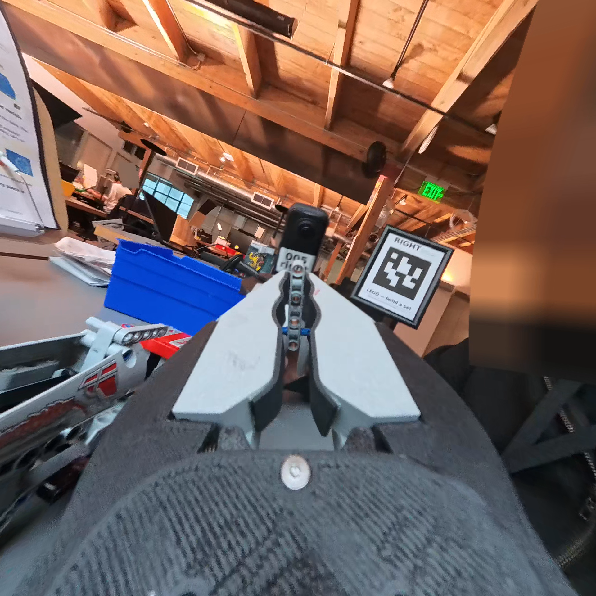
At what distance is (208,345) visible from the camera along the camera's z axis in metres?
0.08

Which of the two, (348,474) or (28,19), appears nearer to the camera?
(348,474)

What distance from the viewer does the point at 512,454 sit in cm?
25.9

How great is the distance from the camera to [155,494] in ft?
0.15

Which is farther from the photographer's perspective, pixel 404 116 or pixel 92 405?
pixel 404 116

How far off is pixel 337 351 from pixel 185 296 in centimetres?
34.3

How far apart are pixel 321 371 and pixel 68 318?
1.157 ft

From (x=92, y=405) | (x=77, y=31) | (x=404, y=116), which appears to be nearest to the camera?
(x=92, y=405)

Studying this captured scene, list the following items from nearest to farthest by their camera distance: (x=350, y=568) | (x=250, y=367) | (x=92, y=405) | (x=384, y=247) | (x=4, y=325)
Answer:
(x=350, y=568)
(x=250, y=367)
(x=92, y=405)
(x=4, y=325)
(x=384, y=247)

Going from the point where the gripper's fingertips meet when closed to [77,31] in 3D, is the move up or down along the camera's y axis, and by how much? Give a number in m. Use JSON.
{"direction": "up", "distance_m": 4.132}

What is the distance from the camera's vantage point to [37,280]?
35.9 cm

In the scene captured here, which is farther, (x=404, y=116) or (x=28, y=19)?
(x=28, y=19)

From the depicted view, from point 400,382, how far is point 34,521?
0.566 ft

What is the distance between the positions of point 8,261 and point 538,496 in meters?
0.72

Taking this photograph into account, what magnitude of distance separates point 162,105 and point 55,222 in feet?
16.74

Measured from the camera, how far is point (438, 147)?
3.68 meters

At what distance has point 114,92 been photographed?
4079mm

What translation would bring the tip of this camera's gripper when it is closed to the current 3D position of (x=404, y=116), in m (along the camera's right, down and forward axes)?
(1.448, -2.463, 3.263)

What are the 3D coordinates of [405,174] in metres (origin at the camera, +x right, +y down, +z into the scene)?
(1.721, -1.964, 3.990)

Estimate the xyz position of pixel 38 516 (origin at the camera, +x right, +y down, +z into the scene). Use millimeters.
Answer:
(-120, 101, 116)

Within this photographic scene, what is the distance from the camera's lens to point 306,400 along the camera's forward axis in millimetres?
352

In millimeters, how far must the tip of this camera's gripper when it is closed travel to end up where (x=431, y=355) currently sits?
364

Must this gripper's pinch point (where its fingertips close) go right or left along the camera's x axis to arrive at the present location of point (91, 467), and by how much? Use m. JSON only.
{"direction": "left", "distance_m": 0.044}

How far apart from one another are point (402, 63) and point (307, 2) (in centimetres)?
115.2

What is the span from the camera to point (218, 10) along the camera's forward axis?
9.063 feet

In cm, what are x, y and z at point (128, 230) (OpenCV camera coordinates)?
(-208.3, -83.6, 308.1)

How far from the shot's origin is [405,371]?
76 mm
